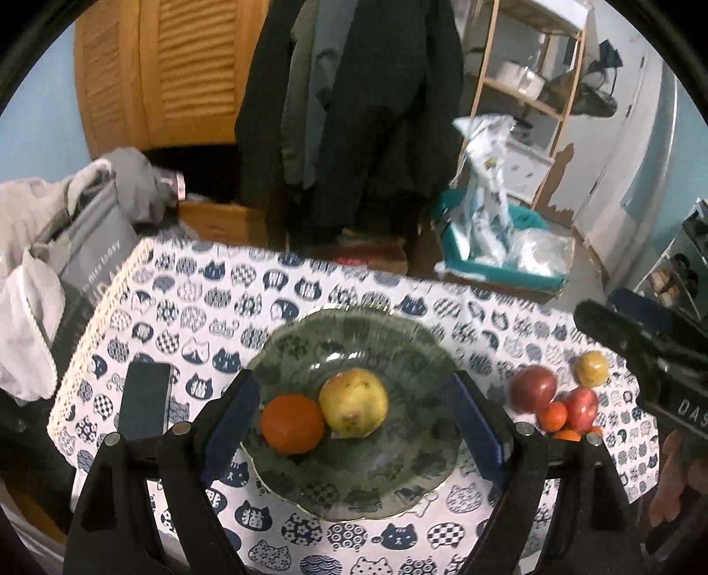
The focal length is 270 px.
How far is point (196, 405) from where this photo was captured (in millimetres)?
276

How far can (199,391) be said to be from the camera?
28.7 centimetres

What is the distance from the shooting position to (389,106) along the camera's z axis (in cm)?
38.3

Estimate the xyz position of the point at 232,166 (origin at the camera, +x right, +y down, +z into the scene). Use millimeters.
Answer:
(-378, -416, 727)

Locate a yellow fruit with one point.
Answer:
[592,368]

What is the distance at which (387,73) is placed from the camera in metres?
0.34

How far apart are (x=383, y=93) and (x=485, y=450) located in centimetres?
49.3

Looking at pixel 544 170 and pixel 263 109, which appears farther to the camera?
pixel 544 170

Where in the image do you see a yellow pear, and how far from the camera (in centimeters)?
(353, 402), 24.3 centimeters

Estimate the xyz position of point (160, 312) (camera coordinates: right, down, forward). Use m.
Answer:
(-0.286, 0.021, 0.333)

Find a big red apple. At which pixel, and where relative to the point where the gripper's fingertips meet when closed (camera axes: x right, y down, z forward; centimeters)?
(532, 388), offset (22.3, 7.6, 13.7)

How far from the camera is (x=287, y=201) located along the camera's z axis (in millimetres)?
597

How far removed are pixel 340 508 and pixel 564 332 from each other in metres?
0.47

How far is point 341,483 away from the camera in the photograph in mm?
245

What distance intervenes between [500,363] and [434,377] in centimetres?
12.2

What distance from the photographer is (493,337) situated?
1.204ft

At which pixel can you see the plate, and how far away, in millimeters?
(354, 495), 235 millimeters

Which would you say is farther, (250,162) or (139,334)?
(250,162)

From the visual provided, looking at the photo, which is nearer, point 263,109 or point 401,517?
point 401,517

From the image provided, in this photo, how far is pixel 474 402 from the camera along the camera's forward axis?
86 mm

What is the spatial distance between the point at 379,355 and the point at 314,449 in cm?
14.4
